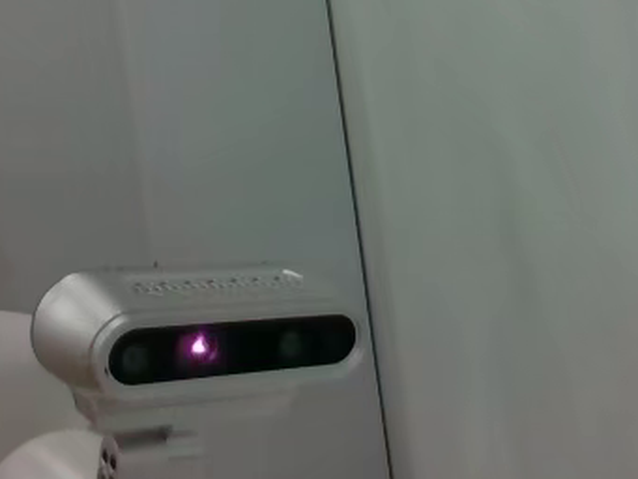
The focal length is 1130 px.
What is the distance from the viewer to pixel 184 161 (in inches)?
60.09

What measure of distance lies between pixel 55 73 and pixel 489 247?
68.9 cm

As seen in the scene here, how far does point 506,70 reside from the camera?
1.014m

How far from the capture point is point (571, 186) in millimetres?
916

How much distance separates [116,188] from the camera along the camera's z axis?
153.2 centimetres

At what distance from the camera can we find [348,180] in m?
1.550

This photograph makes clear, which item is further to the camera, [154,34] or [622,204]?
[154,34]

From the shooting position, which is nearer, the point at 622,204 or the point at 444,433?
the point at 622,204

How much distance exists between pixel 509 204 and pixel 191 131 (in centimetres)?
60.1

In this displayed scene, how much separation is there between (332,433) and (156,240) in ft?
1.129

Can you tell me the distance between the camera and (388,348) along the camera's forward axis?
150.9 cm

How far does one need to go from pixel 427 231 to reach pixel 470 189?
6.14 inches

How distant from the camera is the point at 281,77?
1534 mm

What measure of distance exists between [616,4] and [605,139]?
0.343 ft

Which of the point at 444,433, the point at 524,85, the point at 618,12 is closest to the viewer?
the point at 618,12

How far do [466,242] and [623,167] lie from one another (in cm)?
35.8

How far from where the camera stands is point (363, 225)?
154.2cm

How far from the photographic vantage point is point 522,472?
110.7 centimetres

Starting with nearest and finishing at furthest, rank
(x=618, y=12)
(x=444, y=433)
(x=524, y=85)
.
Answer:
(x=618, y=12) → (x=524, y=85) → (x=444, y=433)

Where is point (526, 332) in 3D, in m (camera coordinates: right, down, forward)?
(0.193, 0.087, 1.050)

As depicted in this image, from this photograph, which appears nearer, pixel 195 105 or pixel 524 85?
pixel 524 85

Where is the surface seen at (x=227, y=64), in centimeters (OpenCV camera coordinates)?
(-12.3, -23.5, 153.0)

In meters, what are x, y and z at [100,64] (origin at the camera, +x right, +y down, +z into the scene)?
(-0.287, -0.232, 1.525)
